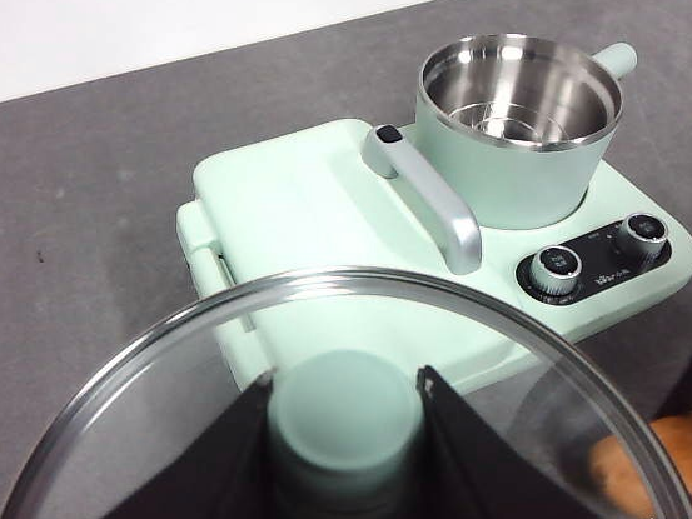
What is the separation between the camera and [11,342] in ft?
1.486

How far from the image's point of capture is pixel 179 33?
711 mm

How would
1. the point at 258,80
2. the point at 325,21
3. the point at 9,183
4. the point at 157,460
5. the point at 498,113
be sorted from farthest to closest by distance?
1. the point at 325,21
2. the point at 258,80
3. the point at 9,183
4. the point at 498,113
5. the point at 157,460

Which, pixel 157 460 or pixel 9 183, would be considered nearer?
pixel 157 460

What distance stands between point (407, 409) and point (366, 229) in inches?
12.30

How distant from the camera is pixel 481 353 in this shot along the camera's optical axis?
179 mm

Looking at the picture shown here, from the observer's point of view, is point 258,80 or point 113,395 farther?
point 258,80

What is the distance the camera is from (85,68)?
27.06 inches

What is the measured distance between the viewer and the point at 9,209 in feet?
1.802

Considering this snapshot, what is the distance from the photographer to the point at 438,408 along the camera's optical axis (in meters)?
0.101

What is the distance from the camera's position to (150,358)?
166 mm

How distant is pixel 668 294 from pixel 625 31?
0.505 meters

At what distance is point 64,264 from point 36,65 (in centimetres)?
29.7

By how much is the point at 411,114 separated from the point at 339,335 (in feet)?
1.697

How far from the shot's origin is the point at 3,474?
15.15 inches

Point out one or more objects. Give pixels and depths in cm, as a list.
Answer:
- lid (349, 417): 10.4 cm
- small steamer (518, 128): 50.9 cm

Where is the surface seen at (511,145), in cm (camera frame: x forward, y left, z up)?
(39.8, -11.6, 8.0)

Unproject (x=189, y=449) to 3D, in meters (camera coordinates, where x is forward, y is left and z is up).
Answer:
(0.090, 0.024, -0.030)
